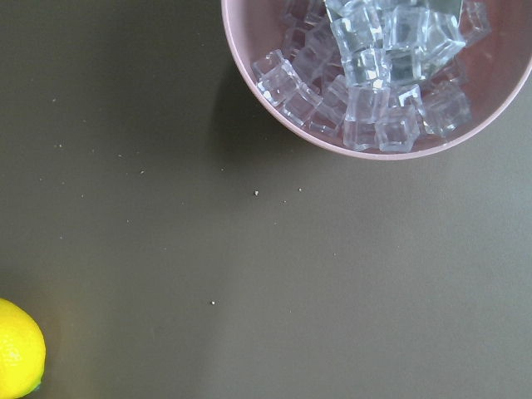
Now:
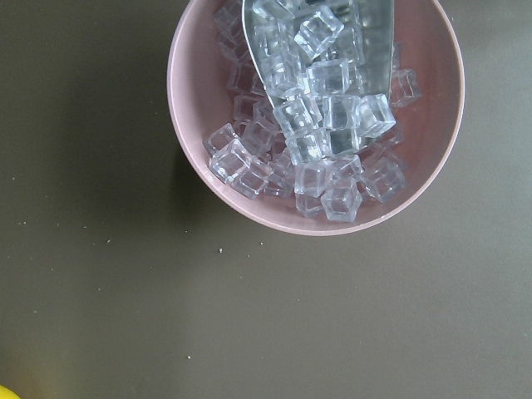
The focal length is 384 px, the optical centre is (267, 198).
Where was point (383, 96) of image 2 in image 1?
[453, 17]
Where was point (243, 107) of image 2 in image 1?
[294, 39]
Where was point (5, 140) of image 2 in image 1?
[50, 61]
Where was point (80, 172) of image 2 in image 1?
[120, 99]
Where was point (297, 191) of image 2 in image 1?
[347, 119]
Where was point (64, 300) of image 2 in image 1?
[91, 229]
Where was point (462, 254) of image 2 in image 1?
[519, 223]
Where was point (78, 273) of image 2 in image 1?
[108, 202]
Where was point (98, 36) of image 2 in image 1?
out of view
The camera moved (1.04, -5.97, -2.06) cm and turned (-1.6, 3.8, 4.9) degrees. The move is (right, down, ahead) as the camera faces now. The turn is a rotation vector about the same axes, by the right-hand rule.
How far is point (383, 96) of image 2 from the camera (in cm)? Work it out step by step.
In image 1: (453, 17)
Lens distortion: small
Corrected for the turn = (453, 17) rotated by (1.6, -3.8, -4.9) degrees = (409, -5)
Parallax in y = -5 − 96 = -101 px
Pixels from centre = -5 − 198 = -203 px
Depth = (focal length × move down − pixels from centre × move ahead) ÷ parallax = (384 × (-5.97) − (-203) × (-2.06)) ÷ (-101) = (-2292.48 − 418.18) ÷ (-101) = -2710.66 ÷ (-101) = 26.8 cm
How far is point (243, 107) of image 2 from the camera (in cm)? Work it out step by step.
In image 1: (294, 39)
Lens distortion: small
Corrected for the turn = (294, 39) rotated by (1.6, -3.8, -4.9) degrees = (254, 26)
Parallax in y = 26 − 107 = -81 px
Pixels from centre = 26 − 198 = -172 px
Depth = (focal length × move down − pixels from centre × move ahead) ÷ parallax = (384 × (-5.97) − (-172) × (-2.06)) ÷ (-81) = (-2292.48 − 354.32) ÷ (-81) = -2646.8 ÷ (-81) = 32.7 cm
